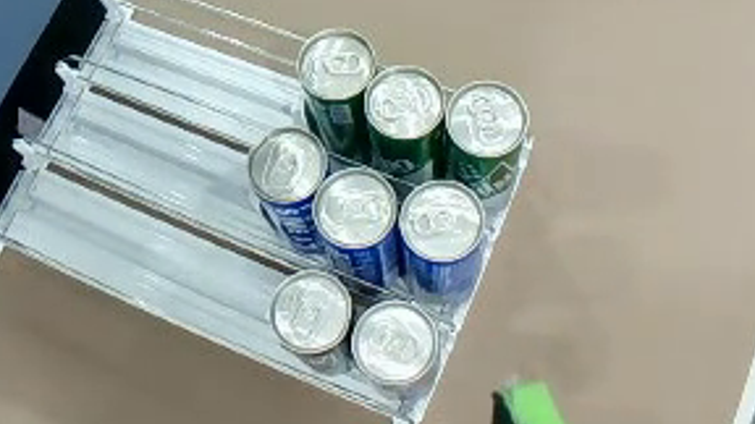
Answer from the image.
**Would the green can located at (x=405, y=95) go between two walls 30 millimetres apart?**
no

